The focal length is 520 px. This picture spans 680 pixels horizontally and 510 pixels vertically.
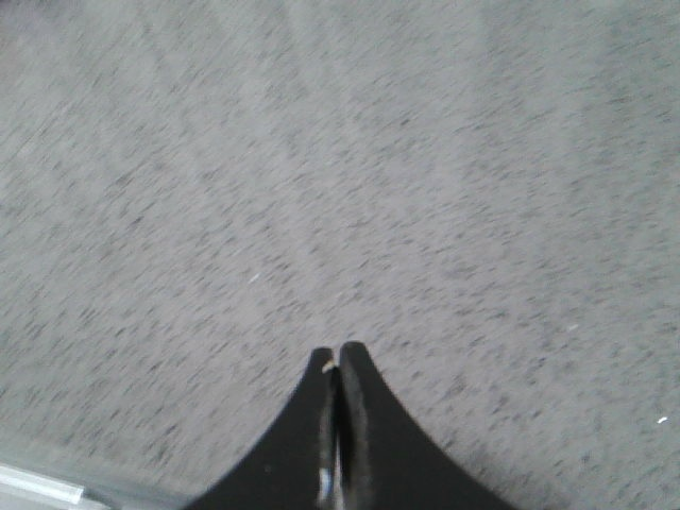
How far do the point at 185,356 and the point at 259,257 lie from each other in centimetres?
6.0

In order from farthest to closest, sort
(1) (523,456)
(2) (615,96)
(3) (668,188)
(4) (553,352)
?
(2) (615,96), (3) (668,188), (4) (553,352), (1) (523,456)

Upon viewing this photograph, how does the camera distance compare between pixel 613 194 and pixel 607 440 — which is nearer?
pixel 607 440

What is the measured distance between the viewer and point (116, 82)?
37.2 centimetres

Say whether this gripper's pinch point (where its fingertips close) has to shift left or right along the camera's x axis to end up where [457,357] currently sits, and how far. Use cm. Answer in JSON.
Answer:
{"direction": "right", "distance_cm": 4.7}

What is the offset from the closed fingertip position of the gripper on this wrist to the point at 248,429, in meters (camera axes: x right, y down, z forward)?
(-0.038, 0.043, 0.093)

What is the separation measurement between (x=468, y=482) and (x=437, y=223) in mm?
206

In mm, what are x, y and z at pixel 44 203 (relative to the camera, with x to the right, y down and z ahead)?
(-168, -23, 304)

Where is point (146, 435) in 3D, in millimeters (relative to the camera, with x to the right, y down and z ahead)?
(-77, 78, 213)

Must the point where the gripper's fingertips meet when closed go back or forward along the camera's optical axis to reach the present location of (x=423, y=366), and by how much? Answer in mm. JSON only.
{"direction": "forward", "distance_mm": 102}

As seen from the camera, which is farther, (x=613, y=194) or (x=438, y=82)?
(x=438, y=82)

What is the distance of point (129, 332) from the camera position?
24.4 centimetres

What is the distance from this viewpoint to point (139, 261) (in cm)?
26.9

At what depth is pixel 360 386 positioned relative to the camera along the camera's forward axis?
0.092 meters

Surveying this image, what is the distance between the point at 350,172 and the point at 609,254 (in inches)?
5.35

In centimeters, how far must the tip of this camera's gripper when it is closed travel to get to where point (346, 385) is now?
2.4

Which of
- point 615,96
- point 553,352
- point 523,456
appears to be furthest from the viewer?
point 615,96

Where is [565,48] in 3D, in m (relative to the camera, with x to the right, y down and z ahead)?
(0.148, -0.126, 0.342)

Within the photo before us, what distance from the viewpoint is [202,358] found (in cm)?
23.1

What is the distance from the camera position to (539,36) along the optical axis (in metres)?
0.353

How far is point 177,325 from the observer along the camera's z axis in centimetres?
24.3

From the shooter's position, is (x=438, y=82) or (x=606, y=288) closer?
(x=606, y=288)

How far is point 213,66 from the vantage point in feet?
1.219

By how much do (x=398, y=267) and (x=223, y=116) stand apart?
0.533 feet

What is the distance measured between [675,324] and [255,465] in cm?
21.2

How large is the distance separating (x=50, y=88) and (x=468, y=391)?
0.348 m

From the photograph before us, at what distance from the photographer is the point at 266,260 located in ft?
0.858
